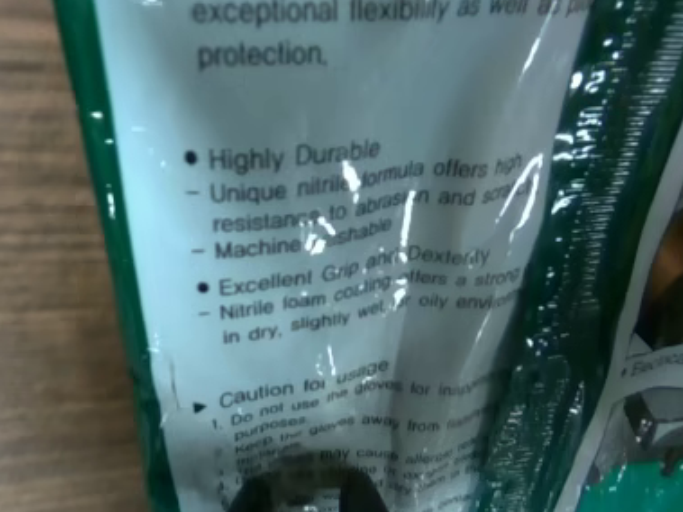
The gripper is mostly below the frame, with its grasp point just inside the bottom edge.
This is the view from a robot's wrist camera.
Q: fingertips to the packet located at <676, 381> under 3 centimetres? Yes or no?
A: no
